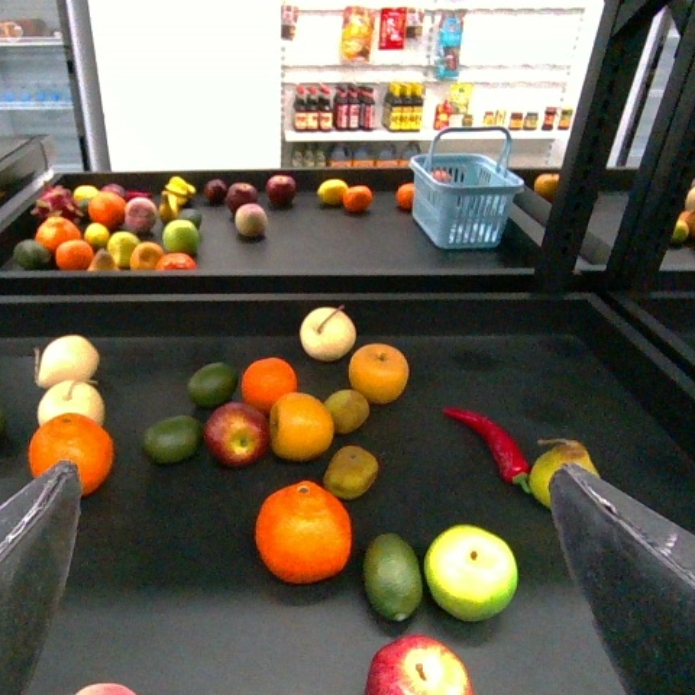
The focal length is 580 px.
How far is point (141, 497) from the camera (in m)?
0.675
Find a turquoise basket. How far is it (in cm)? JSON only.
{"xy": [464, 210], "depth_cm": 131.5}
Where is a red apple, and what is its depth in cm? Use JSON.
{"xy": [236, 433], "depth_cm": 68.7}
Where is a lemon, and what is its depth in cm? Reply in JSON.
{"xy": [332, 188], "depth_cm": 160.5}
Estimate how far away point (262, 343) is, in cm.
96.5
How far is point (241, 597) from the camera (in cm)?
56.5
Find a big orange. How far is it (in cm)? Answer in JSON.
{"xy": [303, 532], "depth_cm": 54.3}
